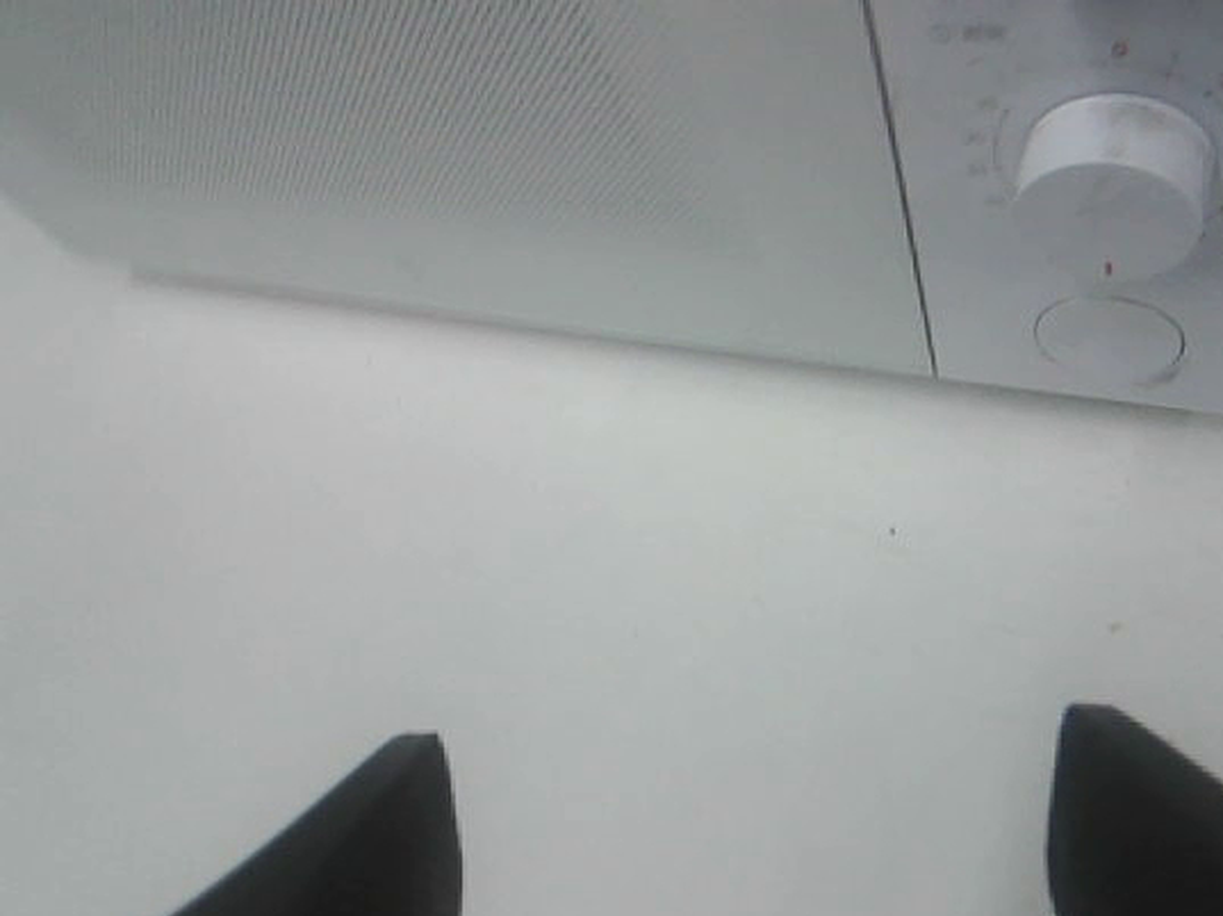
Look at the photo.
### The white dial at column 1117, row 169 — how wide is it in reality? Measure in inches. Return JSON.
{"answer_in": 1.4}

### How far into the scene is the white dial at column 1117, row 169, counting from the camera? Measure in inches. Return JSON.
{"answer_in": 8.5}

